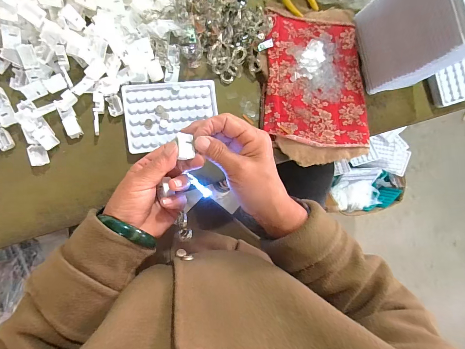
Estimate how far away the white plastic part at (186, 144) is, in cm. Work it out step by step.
Edge pixels: (183, 132), (185, 160)
True span ≈ 2.9 cm
Span in the image = √((185 − 183)² + (160 − 132)²) = 28 px
Focal length ≈ 260 px
Depth = focal length × true span / span in the image = 260 × 2.9 / 28 = 26.9 cm
